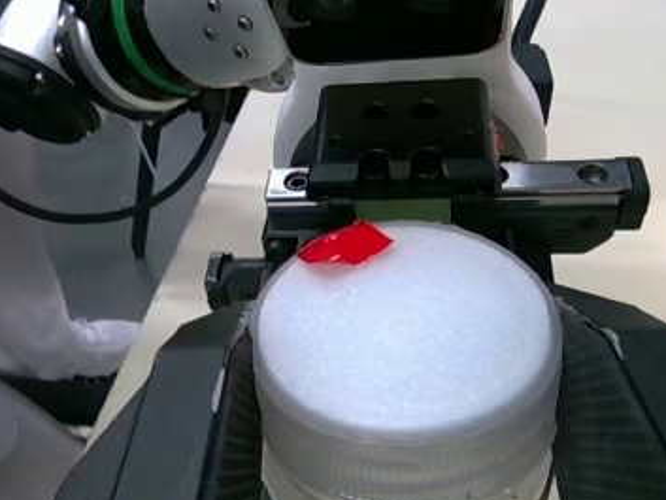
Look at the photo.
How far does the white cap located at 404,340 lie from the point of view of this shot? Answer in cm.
8.4

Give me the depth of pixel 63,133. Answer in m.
0.328

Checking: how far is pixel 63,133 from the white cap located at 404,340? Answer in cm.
28.3

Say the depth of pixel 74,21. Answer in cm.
29.0

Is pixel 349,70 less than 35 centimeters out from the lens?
yes

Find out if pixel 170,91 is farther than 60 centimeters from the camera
no

